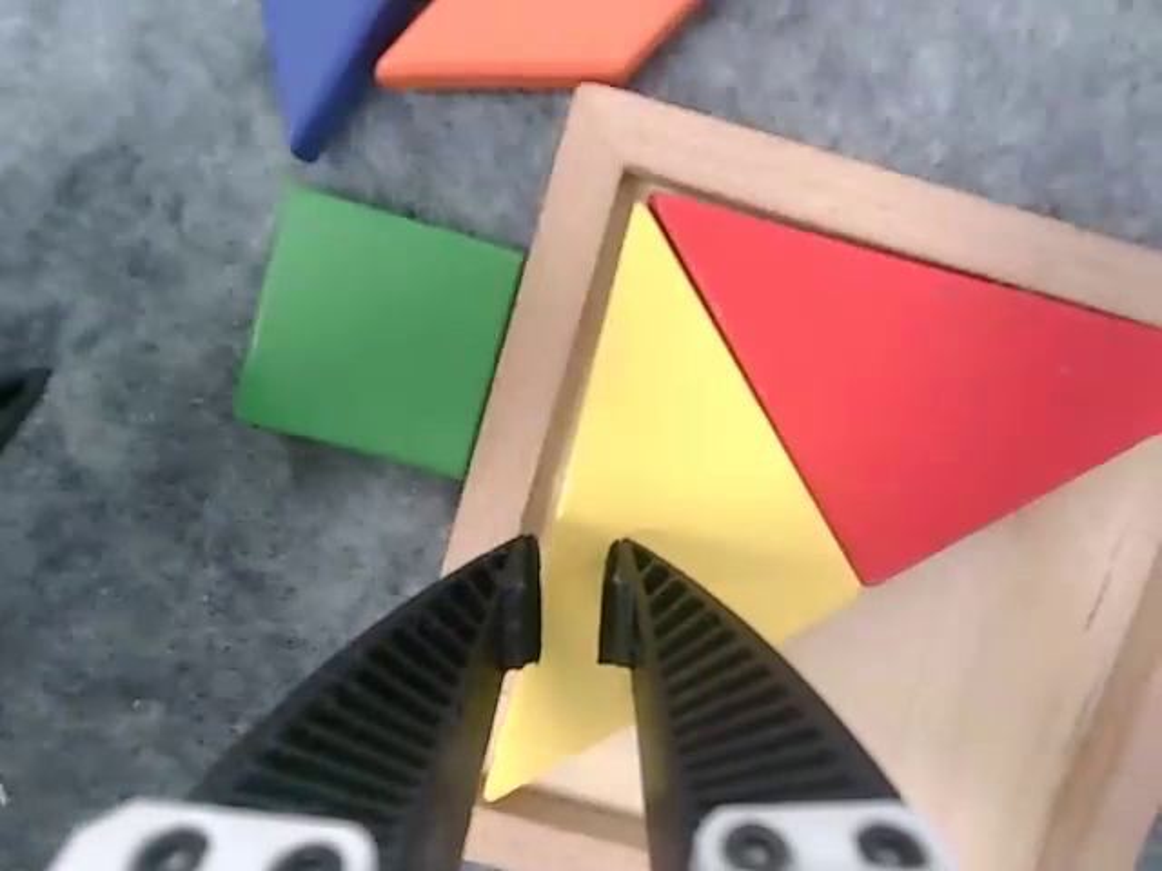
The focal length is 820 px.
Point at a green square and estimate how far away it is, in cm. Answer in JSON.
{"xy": [384, 327], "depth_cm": 12.1}
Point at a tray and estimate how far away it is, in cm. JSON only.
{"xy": [541, 347], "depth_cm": 12.2}
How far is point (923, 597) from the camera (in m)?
0.135
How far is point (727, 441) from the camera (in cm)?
12.5
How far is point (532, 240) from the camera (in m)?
0.129
